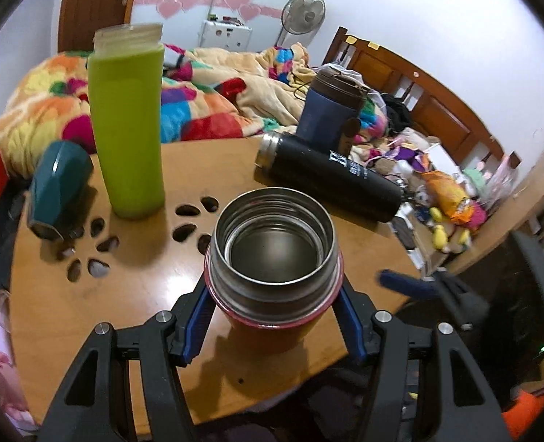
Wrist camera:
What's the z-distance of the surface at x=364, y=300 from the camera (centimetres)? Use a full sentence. The distance between the lens and the surface at x=364, y=300 is 8.6 cm.
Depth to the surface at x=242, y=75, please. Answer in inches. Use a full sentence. The surface at x=242, y=75 appears at a camera distance of 26.5 in.
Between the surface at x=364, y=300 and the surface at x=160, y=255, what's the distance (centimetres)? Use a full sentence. A straight line from the surface at x=364, y=300 to the surface at x=160, y=255 would be 17.7 cm long.
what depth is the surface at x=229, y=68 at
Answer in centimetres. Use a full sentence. Relative to the camera, the surface at x=229, y=68 sits at a depth of 74.2 cm.
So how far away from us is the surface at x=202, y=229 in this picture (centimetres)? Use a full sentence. The z-distance from the camera to the surface at x=202, y=229 is 22.1 cm.
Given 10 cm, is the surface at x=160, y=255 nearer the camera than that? No
